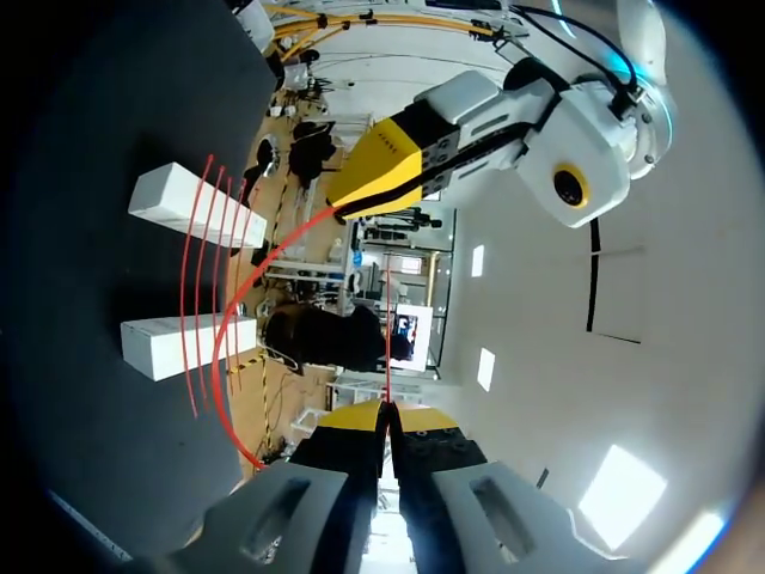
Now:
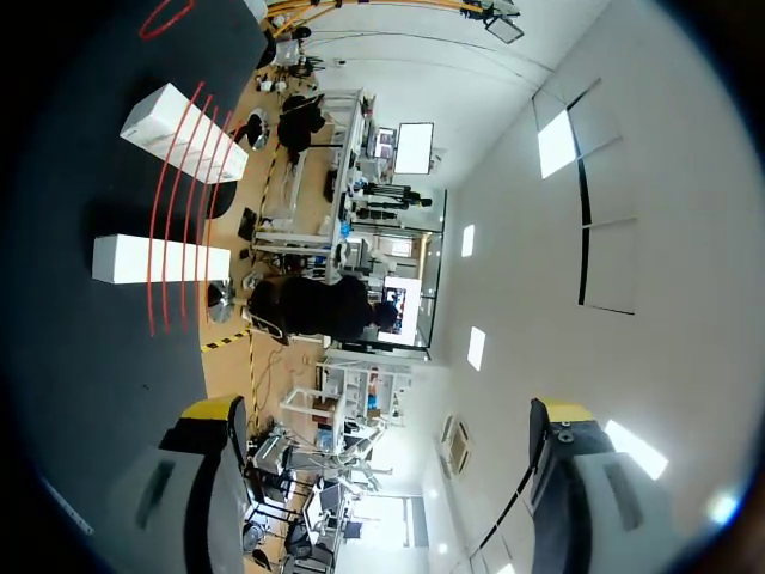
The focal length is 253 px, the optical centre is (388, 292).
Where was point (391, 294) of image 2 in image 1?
[403, 322]
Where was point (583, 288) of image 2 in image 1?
[592, 315]
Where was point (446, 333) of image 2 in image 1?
[456, 352]
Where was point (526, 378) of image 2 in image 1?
[533, 400]
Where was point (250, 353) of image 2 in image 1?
[263, 377]
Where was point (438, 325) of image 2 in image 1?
[448, 345]
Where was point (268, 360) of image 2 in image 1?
[280, 383]
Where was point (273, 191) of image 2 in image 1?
[285, 218]
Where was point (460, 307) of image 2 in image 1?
[470, 327]
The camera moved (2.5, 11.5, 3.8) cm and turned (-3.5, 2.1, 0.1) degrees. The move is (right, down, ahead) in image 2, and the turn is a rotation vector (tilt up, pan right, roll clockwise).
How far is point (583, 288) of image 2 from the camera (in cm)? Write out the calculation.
Same point in image 1: (592, 315)
Lens distortion: too large to triangulate
Depth ≈ 148.0 cm
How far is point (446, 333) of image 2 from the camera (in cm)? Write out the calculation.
Same point in image 1: (456, 352)
Lens distortion: small
Without the rotation = (456, 352) rotated by (3.5, -2.1, -0.1) degrees = (445, 335)
Parallax in y = 335 - 333 = 2 px, too small to triangulate
Depth ≈ 560.0 cm
